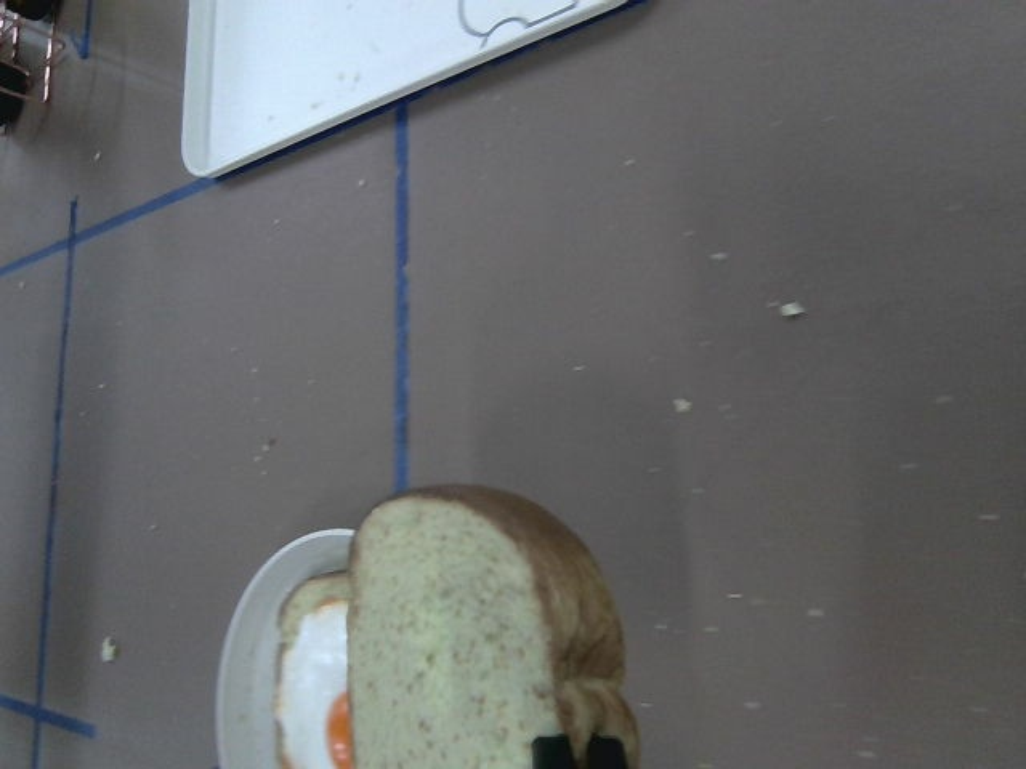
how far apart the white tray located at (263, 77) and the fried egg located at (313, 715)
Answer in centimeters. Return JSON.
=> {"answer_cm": 41}
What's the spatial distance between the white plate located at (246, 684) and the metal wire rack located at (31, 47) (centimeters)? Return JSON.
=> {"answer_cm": 73}
